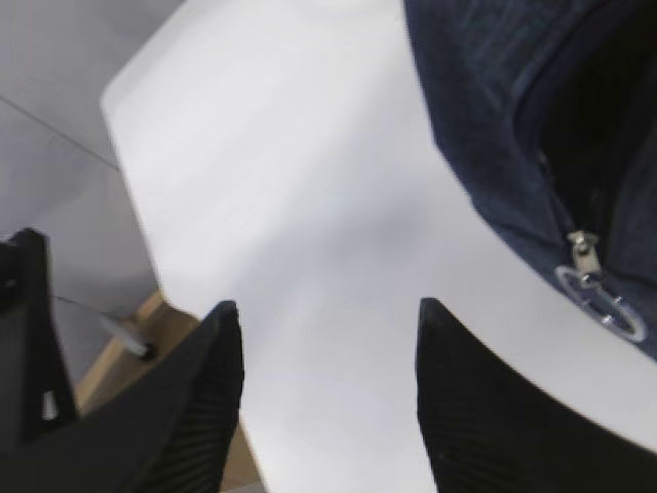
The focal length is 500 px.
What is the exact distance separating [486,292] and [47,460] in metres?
0.237

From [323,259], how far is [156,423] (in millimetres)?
274

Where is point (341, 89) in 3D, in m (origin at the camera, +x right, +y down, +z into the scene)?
(0.009, -0.113, 0.413)

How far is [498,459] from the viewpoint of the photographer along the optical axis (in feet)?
0.218

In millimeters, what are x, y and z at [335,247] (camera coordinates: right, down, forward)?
(3, 13, 343)

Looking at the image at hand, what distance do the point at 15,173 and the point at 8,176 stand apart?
0.69 inches

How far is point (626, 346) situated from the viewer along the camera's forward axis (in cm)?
22.0

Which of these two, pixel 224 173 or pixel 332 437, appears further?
pixel 224 173

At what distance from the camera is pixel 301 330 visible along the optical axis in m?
0.327

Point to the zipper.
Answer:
(584, 254)

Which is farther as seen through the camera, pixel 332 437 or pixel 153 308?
pixel 153 308

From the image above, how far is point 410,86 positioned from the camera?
14.50 inches

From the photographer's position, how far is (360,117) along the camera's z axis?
0.386 m

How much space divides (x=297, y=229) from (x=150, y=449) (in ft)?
1.013

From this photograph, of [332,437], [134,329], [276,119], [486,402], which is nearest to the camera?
[486,402]

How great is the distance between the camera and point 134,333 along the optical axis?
166.6 centimetres

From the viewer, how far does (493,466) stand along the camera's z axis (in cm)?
6.9

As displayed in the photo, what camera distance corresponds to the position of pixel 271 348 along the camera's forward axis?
1.095ft
